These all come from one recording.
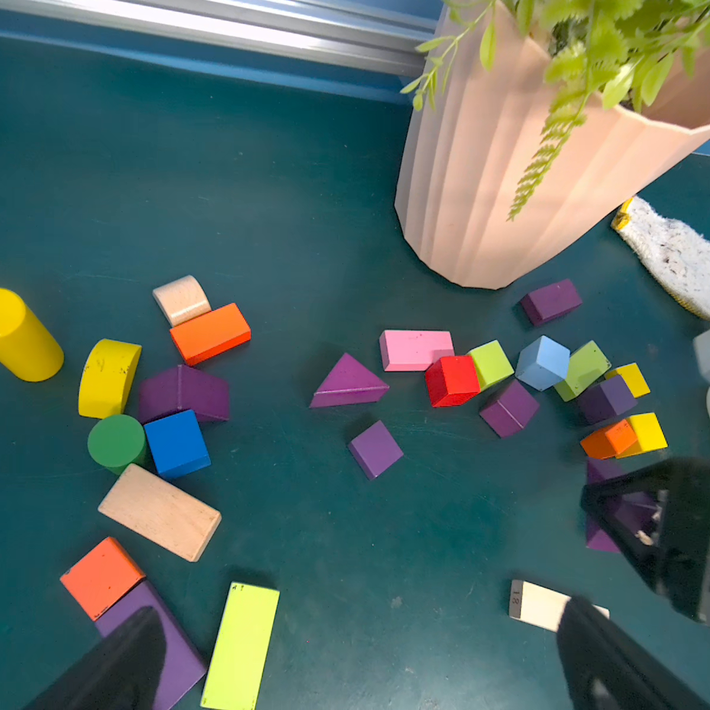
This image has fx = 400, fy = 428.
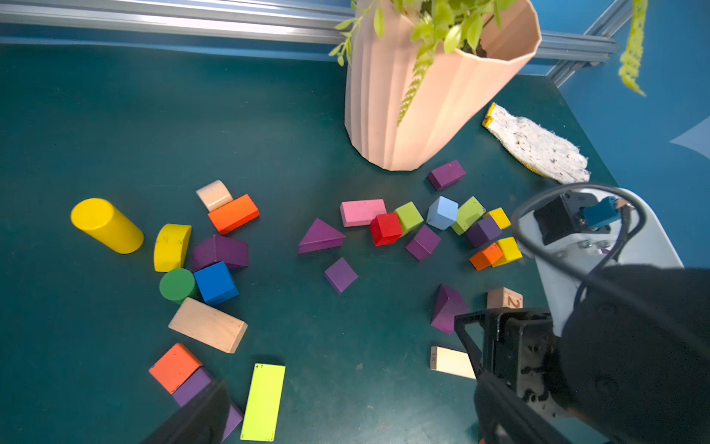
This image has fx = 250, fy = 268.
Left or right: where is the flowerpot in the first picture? Right.
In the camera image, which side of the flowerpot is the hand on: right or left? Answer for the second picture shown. Left.
